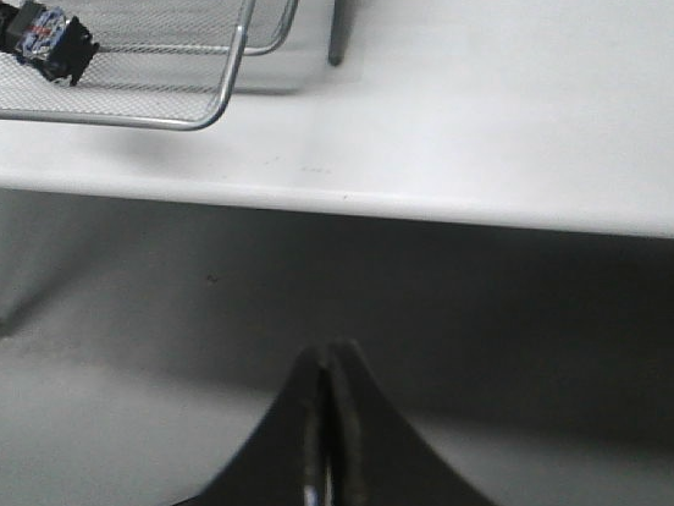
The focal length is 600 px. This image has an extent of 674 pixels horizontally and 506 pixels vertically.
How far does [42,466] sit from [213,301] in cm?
44.9

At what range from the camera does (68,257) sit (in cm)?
132.9

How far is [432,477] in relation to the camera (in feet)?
0.23

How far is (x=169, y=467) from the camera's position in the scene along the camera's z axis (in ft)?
3.70

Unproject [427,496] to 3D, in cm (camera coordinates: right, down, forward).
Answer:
(1.0, 2.6, 6.7)

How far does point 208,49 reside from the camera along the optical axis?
42.2 cm

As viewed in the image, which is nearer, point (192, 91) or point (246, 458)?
point (246, 458)

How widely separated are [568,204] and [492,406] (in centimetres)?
74.6

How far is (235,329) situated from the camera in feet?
3.93

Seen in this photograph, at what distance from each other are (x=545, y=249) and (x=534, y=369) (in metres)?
0.22

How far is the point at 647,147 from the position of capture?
0.38 m

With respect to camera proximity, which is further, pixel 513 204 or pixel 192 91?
pixel 192 91

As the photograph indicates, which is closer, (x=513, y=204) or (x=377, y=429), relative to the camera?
(x=377, y=429)

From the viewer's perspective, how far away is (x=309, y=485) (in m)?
0.07

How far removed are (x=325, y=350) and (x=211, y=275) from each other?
1.16 meters

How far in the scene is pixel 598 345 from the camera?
105.4 cm

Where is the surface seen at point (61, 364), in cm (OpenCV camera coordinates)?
(-56.8, 23.0, 124.5)

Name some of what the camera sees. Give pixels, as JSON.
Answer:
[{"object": "rack", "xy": [117, 113]}]
